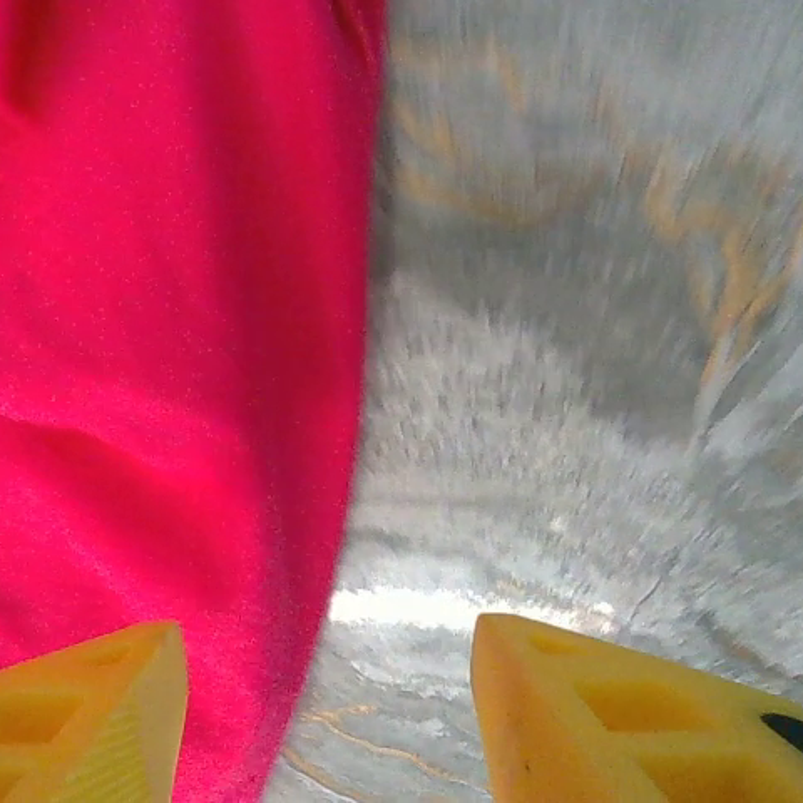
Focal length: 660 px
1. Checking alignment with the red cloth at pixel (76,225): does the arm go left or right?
That's left.
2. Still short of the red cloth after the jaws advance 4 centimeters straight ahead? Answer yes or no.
yes
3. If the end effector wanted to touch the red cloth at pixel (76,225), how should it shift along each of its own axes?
The gripper should go 5.3 centimeters left, 4.7 centimeters up and 7.3 centimeters forward.
